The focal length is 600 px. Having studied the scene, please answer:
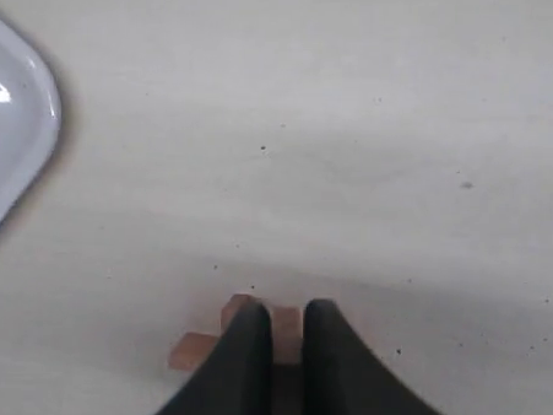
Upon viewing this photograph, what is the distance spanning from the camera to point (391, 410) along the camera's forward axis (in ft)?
0.252

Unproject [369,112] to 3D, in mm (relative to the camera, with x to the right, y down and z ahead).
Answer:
(35, -36, 227)

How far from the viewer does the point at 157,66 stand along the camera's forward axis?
0.232m

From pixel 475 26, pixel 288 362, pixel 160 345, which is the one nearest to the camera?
pixel 288 362

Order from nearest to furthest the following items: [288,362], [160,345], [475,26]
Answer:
1. [288,362]
2. [475,26]
3. [160,345]

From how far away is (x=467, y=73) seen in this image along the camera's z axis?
0.223 metres

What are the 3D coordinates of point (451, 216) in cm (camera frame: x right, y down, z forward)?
(6.6, 0.3, 22.8)

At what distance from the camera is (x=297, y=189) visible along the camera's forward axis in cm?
23.2

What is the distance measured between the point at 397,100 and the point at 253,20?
0.203 ft

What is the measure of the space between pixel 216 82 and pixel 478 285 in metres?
0.125

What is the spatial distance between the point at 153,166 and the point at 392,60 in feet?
0.326

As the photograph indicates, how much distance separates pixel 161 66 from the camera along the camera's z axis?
9.15 inches

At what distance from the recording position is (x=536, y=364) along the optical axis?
23.1 cm

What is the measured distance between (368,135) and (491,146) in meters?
0.044

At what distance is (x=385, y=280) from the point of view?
0.764ft

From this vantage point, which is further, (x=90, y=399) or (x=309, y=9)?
(x=90, y=399)

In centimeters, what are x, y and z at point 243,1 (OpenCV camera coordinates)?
(-1.2, -7.7, 22.7)

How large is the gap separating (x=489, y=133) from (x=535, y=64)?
0.028 m

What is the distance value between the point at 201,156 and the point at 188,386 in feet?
0.519

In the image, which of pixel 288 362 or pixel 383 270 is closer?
pixel 288 362

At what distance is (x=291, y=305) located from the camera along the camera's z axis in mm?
237

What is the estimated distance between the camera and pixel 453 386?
9.24 inches

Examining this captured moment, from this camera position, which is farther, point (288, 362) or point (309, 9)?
point (309, 9)
